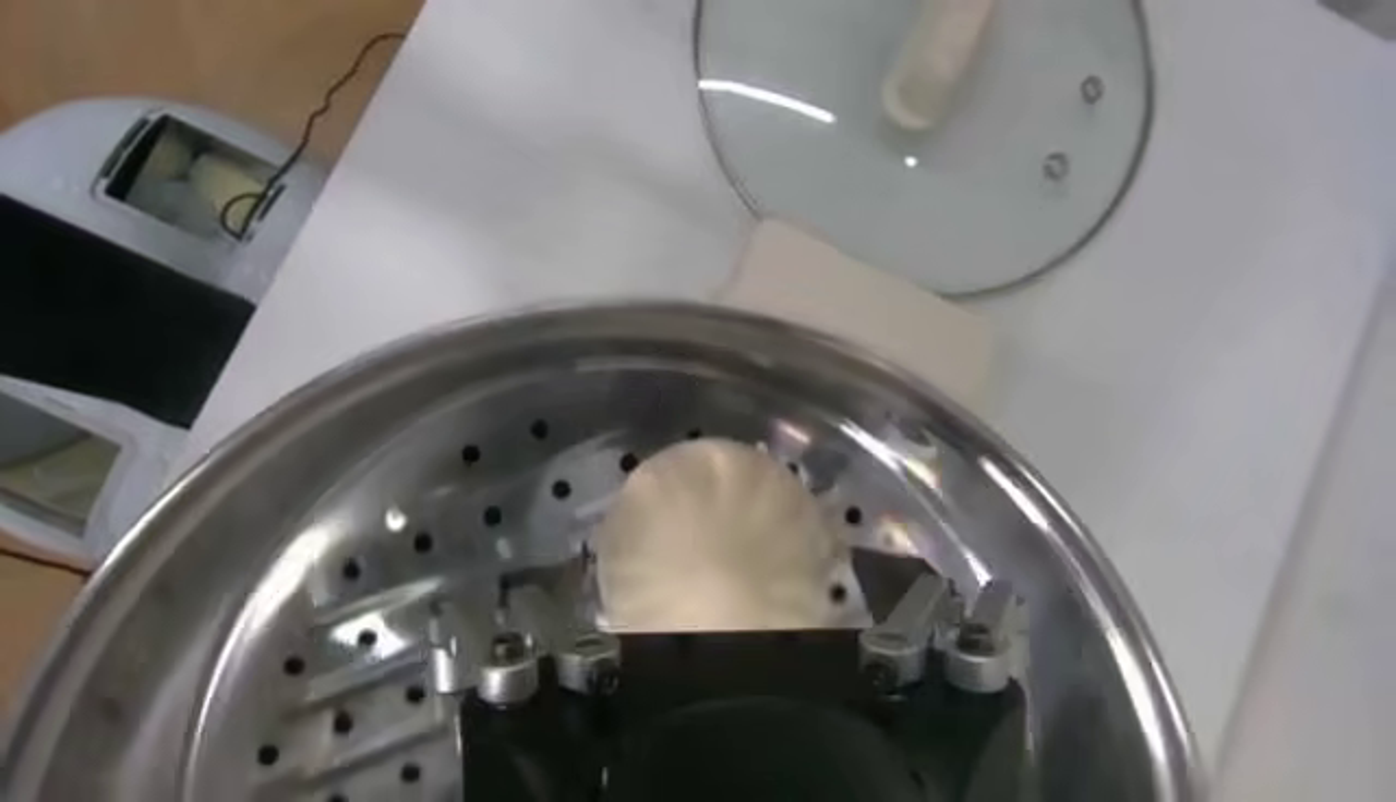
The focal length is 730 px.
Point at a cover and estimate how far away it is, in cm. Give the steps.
Location: (984, 151)
Edges: (714, 148), (1141, 148)
Size in the image = 1141 - 714 = 427 px
Actual size ~ 26.6 cm
Distance = focal length * actual size / size in the image = 730 * 26.6 / 427 = 45.5 cm
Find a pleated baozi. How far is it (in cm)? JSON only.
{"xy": [703, 530], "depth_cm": 23.3}
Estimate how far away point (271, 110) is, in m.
1.192
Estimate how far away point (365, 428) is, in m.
0.249
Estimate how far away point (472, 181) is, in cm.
41.0
